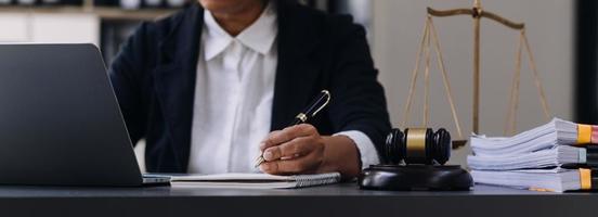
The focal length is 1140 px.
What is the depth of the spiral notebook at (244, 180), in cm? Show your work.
Opposite edges: (169, 182), (339, 180)
Physical span ≈ 22.5 cm
Apparent span = sqrt((339 - 169)^2 + (182 - 180)^2) = 170 px
Distance = focal length * physical span / apparent span = 1140 * 22.5 / 170 = 150.9 cm
